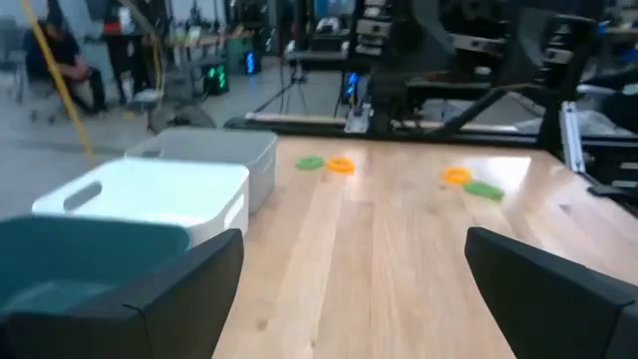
> Which one is less deep in the scene, the spot at pixel 264,38 or the spot at pixel 544,283?
In the comparison between the spot at pixel 264,38 and the spot at pixel 544,283, the closer to the camera is the spot at pixel 544,283.
> Which is farther away in this picture, the spot at pixel 25,256 or the spot at pixel 445,199?
Of the pair the spot at pixel 25,256 and the spot at pixel 445,199, the one farther out is the spot at pixel 445,199.
> how far between the spot at pixel 264,38 and the spot at pixel 544,283
As the crow flies, the spot at pixel 264,38 to the spot at pixel 544,283 is 559.5 cm.
> I need to know if the spot at pixel 401,126 is closer than 190 cm to the camera. Write 1 for yes and 0 for no.
1
> Nearer to camera: the spot at pixel 359,144, or the spot at pixel 175,190?
In the depth comparison of the spot at pixel 359,144 and the spot at pixel 175,190, the closer one is the spot at pixel 175,190.
